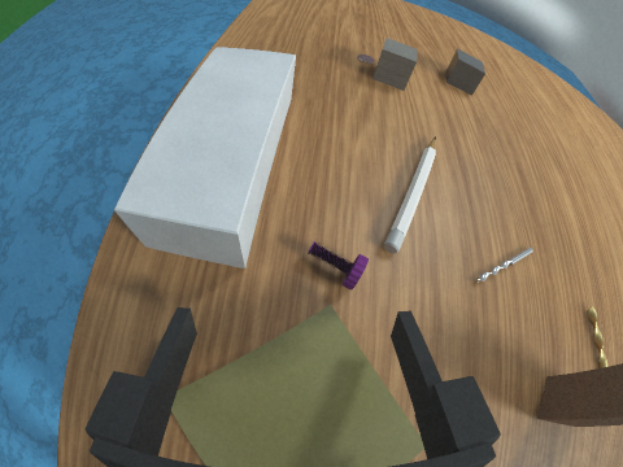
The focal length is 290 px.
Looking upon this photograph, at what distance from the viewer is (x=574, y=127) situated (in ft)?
1.081

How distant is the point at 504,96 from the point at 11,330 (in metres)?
1.485

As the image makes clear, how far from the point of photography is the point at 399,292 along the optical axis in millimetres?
159

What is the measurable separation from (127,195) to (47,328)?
1.016 m

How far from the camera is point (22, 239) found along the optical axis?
0.742 meters

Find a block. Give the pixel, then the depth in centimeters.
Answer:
[396, 64], 22.8 centimeters

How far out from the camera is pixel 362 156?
0.201 m

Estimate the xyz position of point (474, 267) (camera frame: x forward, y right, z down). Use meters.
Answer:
(0.174, 0.111, 0.023)

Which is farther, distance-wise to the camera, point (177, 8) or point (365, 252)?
point (177, 8)

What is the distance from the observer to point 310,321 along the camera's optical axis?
0.469 feet

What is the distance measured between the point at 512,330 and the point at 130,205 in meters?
0.237

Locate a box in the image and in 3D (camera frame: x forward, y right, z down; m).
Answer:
(212,158), at (0.127, -0.047, -0.035)

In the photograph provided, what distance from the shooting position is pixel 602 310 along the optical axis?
0.176 metres

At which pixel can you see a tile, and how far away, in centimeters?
(297, 405), 12.3 centimeters

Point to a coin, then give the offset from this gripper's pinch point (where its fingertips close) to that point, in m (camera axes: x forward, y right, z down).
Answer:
(366, 59), offset (0.146, 0.068, -0.227)

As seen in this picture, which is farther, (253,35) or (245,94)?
(253,35)

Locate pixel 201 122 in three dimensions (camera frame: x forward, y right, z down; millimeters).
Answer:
(137, -58, -59)

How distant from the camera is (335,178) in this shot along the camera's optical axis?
18.8 cm

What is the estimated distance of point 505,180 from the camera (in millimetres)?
219

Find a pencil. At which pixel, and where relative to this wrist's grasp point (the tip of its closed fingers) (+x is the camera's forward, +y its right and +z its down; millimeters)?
(410, 200), offset (57, 72, -61)

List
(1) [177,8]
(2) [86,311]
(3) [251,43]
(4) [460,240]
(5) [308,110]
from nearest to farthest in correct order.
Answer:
(2) [86,311]
(4) [460,240]
(5) [308,110]
(3) [251,43]
(1) [177,8]

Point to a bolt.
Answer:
[344, 266]

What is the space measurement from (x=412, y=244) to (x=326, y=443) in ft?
0.411
